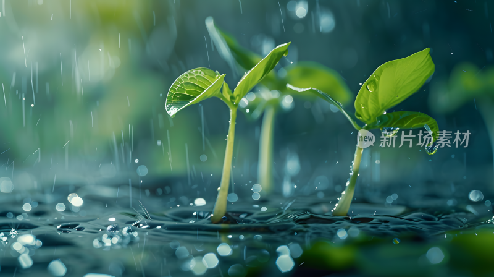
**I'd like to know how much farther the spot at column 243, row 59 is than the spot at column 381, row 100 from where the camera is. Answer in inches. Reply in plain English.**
Looks like 1.6 inches.

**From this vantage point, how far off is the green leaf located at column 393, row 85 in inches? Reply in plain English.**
4.4 inches or so.

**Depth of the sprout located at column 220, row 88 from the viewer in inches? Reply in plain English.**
4.5 inches, roughly.

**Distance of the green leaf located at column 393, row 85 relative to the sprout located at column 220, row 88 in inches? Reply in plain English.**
Around 2.0 inches, point to point.

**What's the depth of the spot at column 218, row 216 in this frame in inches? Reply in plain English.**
Somewhere near 4.8 inches.

